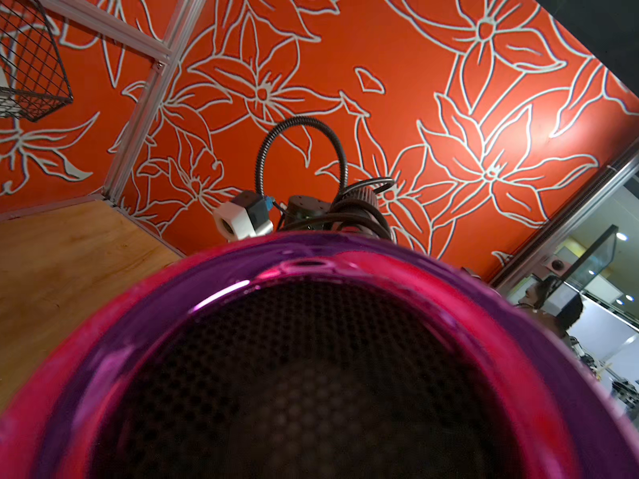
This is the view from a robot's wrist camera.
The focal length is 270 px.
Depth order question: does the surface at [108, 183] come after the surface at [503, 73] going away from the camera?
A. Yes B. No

A.

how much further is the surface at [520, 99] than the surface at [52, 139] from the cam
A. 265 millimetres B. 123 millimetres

B.

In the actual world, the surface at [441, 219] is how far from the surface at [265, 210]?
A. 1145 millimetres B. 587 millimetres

B.

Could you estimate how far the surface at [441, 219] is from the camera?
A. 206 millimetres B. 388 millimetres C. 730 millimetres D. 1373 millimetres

C.

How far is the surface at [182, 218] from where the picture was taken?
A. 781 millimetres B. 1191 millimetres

A.

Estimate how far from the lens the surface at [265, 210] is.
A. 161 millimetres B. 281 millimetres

B.

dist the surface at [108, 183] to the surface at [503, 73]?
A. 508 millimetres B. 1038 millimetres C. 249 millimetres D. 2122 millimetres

B.

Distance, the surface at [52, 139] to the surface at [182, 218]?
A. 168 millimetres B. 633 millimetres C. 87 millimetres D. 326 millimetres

D.

